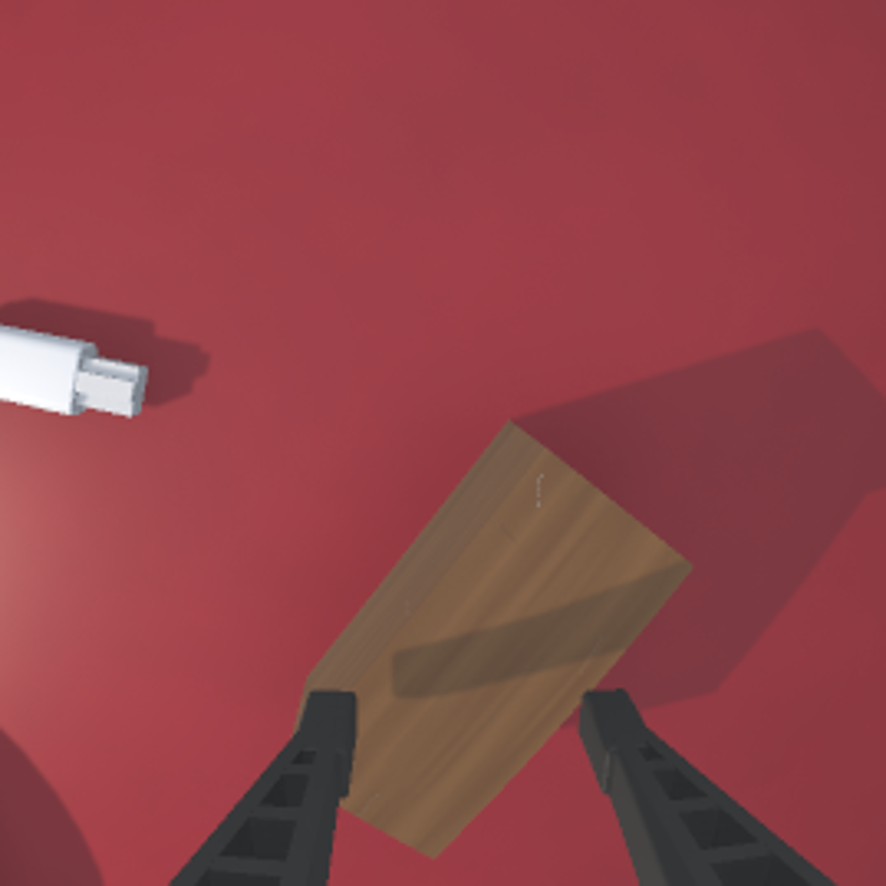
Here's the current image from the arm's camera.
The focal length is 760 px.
[request] How far ahead of your fingertips is the block at x=489, y=637, counting only the way the gripper faces?
[reply] ~1.0 cm
[request] How far ahead of your fingertips is the plug at x=41, y=370, counting only the way the gripper faces?
[reply] ~4.2 cm
[request] How far ahead of your fingertips is the surface at x=172, y=792, counting only the way the gripper faces?
[reply] ~5.3 cm
[request] How far ahead of your fingertips is the surface at x=60, y=100, counting only the way the gripper faces?
[reply] ~5.3 cm
[request] I'm aiming for the surface at x=172, y=792: left or right from here?
[reply] Left
[request] In the wrist camera image, does the gripper need to move up or down to point straight at the block at x=489, y=637?
[reply] Up
